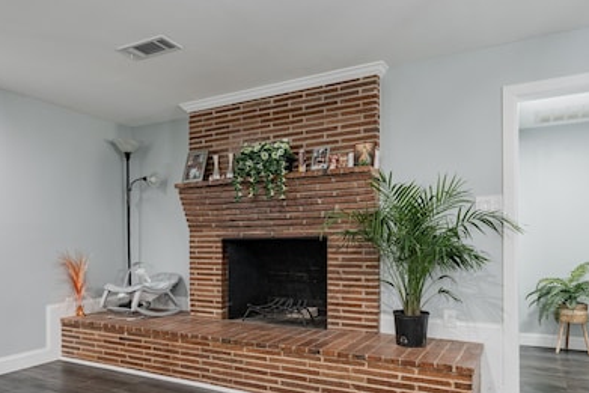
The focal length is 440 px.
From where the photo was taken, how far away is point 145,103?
4442 mm

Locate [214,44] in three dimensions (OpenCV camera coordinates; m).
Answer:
(-0.56, -1.04, 3.21)

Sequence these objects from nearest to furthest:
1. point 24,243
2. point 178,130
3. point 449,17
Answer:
point 449,17 → point 24,243 → point 178,130

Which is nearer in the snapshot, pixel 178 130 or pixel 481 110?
pixel 481 110

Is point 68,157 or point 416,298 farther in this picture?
point 68,157

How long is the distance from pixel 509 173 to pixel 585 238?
2358 mm

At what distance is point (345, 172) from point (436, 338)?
1.43m

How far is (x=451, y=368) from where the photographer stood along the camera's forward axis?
254 centimetres

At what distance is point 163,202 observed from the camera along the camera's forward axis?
5.00 meters

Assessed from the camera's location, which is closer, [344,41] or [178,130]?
[344,41]

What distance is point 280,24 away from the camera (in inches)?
116

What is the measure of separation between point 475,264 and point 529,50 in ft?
4.98

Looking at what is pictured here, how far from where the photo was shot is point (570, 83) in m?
3.08

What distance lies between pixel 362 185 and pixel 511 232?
111cm

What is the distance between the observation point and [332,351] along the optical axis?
291cm

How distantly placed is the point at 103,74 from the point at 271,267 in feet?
7.53

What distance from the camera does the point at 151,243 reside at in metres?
5.02

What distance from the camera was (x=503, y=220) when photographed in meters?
3.12

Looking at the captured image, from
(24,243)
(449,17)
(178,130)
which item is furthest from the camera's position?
(178,130)

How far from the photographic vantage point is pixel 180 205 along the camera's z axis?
4.88 m

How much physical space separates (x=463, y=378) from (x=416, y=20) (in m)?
2.20

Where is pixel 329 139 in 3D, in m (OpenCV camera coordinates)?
(0.28, -0.46, 3.77)

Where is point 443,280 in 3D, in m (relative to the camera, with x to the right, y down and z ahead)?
(1.11, 0.64, 3.30)
